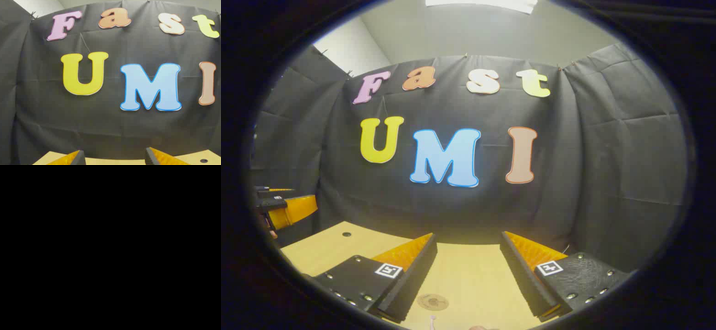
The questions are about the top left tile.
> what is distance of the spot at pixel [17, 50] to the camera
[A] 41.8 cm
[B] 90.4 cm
[B]
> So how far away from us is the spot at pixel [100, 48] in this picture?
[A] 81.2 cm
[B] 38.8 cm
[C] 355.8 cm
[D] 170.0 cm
[A]
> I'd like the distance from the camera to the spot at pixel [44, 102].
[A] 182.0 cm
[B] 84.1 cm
[B]
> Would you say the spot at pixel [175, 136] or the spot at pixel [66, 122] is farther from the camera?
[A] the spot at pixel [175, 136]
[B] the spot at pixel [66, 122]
[B]
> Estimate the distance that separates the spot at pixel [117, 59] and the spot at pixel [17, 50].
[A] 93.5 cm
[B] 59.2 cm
[A]
